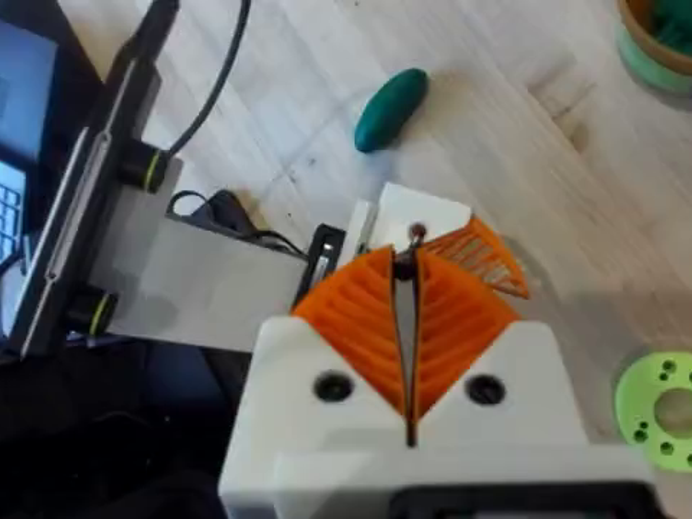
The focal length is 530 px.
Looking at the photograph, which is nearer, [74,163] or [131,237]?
[74,163]

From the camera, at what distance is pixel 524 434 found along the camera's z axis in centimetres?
10.1

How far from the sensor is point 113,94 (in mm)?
213

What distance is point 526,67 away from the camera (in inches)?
17.53

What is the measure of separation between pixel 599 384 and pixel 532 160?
19.3 centimetres

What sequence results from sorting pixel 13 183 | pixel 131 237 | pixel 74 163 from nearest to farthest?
pixel 74 163 → pixel 131 237 → pixel 13 183

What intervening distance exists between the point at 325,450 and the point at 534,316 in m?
0.367

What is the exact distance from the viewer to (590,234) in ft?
1.369

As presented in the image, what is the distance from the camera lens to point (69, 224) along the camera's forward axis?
0.213 m

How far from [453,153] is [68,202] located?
13.10 inches

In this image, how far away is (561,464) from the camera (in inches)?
3.54

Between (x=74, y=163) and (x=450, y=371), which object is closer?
(x=450, y=371)

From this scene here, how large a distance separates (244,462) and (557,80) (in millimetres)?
432

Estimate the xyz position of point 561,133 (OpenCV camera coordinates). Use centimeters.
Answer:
(18.3, -10.7, 43.1)

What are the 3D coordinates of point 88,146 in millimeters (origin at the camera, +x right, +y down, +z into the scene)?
(-99, -44, 214)

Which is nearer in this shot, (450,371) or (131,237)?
(450,371)

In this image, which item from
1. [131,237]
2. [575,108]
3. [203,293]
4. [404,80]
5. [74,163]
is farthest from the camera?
[404,80]

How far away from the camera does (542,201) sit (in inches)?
17.07

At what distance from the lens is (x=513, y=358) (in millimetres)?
121

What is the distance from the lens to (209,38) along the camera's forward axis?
1.902 feet

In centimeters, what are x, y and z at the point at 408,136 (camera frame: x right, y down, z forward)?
(5.9, -11.5, 48.5)

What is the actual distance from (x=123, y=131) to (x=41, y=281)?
2.58 inches

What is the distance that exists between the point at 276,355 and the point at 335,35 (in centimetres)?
46.3
